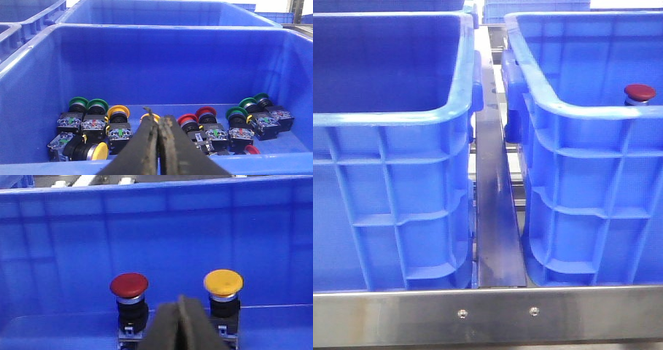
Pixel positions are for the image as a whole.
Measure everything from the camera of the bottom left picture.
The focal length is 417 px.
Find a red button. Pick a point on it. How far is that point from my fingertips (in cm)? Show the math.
Where the fingertips would meet: at (182, 332), depth ≈ 11.7 cm
Red button: at (129, 288), depth ≈ 42.1 cm
Forward = object depth − fingertip depth = 42.1 − 11.7 = 30.4 cm
Right of the fingertips ≈ -4.5 cm
Down from the fingertips ≈ 3.9 cm
Distance = √(forward² + right² + down²) = √(30.4² + (-4.5)² + 3.9²) = 31.0 cm
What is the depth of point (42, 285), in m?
0.493
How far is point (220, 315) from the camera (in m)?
0.420
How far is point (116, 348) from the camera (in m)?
0.452
